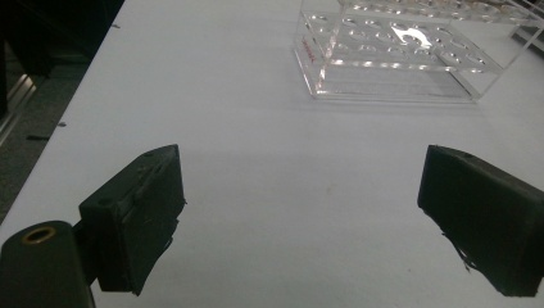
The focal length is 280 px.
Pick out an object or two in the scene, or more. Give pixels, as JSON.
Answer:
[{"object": "clear rack", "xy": [390, 58]}]

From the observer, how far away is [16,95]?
1.056 metres

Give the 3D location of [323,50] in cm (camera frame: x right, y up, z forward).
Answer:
(3.6, 7.2, 19.2)

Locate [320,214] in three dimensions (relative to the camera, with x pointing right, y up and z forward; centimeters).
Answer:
(2.5, -3.2, 14.6)

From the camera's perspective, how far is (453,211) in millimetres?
84

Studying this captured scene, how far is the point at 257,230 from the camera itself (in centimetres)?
13.5

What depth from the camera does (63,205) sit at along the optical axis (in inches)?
5.08

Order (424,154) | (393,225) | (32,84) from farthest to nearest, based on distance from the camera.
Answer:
1. (32,84)
2. (424,154)
3. (393,225)

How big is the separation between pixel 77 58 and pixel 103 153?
4.630ft

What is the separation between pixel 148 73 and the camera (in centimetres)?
20.5

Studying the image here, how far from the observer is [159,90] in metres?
0.194

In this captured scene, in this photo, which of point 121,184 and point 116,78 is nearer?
point 121,184

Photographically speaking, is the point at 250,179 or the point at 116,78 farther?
the point at 116,78

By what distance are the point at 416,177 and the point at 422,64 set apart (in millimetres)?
91

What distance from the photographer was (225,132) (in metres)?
0.176

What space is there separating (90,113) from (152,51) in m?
0.081

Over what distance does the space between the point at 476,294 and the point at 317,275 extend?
76mm

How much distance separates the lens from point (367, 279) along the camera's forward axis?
0.127m
